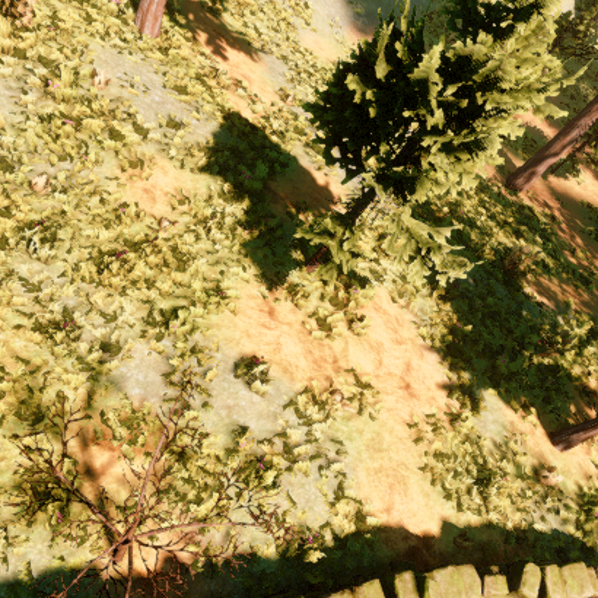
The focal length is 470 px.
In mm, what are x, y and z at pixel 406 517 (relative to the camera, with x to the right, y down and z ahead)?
(1673, 3463, 7187)

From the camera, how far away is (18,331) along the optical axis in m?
6.30

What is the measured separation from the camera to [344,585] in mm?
5533

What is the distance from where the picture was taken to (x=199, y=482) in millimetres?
6072

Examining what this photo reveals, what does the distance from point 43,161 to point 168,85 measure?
12.6 ft

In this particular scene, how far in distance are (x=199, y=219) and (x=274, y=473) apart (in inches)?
198

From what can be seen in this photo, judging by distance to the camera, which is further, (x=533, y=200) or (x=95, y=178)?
(x=533, y=200)

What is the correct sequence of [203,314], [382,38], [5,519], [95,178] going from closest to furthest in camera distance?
1. [5,519]
2. [382,38]
3. [203,314]
4. [95,178]

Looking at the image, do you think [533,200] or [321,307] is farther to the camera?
[533,200]

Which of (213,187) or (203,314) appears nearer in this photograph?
(203,314)

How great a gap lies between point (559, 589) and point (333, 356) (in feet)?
15.6

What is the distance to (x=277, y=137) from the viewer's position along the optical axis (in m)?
12.0

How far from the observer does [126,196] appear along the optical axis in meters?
8.64

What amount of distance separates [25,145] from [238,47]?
26.1 ft

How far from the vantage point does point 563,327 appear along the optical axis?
12.7 meters

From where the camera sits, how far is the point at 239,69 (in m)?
13.5

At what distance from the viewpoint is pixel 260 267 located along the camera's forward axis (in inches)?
354

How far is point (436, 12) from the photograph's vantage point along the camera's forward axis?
23.9 m

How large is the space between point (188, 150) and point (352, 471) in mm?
7040

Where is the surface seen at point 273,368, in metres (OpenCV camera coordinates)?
(-0.46, 1.19, 7.72)

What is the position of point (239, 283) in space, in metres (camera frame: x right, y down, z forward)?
(-1.11, -0.24, 8.52)

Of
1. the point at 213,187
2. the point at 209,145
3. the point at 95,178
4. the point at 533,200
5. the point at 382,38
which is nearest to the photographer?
the point at 382,38

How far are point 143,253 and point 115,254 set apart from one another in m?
0.50
